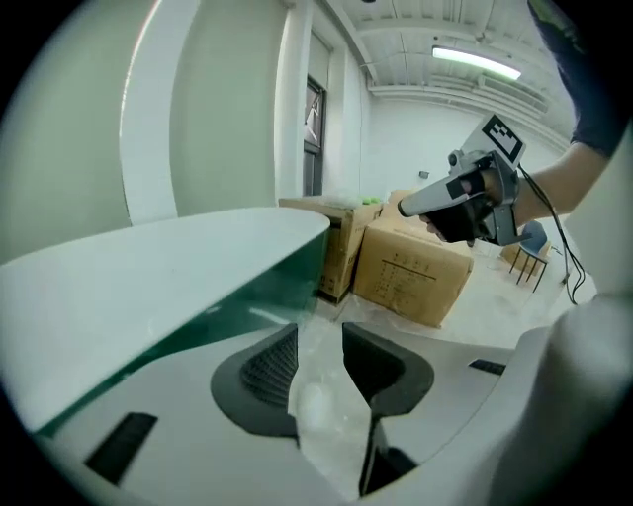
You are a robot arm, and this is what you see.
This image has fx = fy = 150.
Tell which is farther away: the spot at column 338, row 371 or the spot at column 387, row 316.
The spot at column 387, row 316 is further.
ok so the spot at column 400, row 171 and the spot at column 287, row 182, which one is further away from the camera in this shot
I think the spot at column 400, row 171.
The spot at column 355, row 184 is less than 500 cm from camera, true?
Yep.
quick q: the spot at column 450, row 305 under 100 cm from the cam?
Yep.
depth from camera for the spot at column 406, row 274
It's about 67.3 cm away.
Calculate the distance from the spot at column 338, row 371 to the spot at column 287, row 182.
About 118.9 cm, straight-line.
